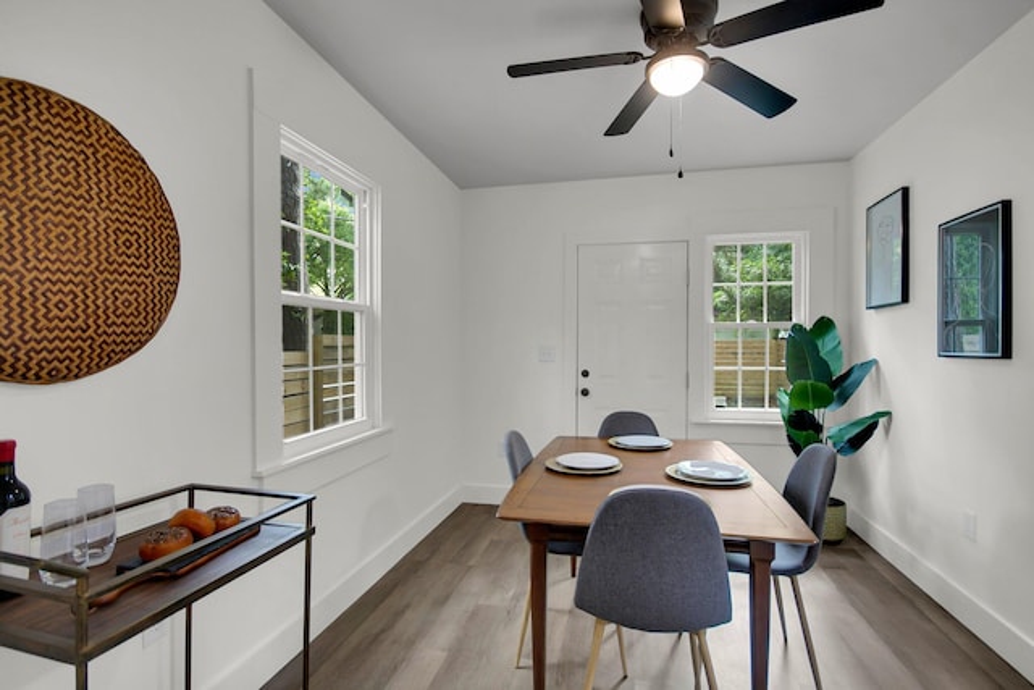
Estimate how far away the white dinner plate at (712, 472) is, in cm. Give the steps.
Edges: (675, 468), (748, 473)
Real span ≈ 27.9 cm
Apparent span = sqrt((748 - 675)^2 + (473 - 468)^2) = 73 px
Focal length ≈ 530 px
Distance = focal length * real span / apparent span = 530 * 27.9 / 73 = 202.6 cm
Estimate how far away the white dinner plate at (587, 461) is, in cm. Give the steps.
Edges: (555, 460), (620, 461)
Real span ≈ 27.1 cm
Apparent span = sqrt((620 - 555)^2 + (461 - 460)^2) = 65 px
Distance = focal length * real span / apparent span = 530 * 27.1 / 65 = 221.0 cm
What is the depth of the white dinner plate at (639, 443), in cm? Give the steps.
Edges: (607, 443), (672, 443)
Real span ≈ 32.1 cm
Apparent span = 672 - 607 = 65 px
Distance = focal length * real span / apparent span = 530 * 32.1 / 65 = 261.7 cm
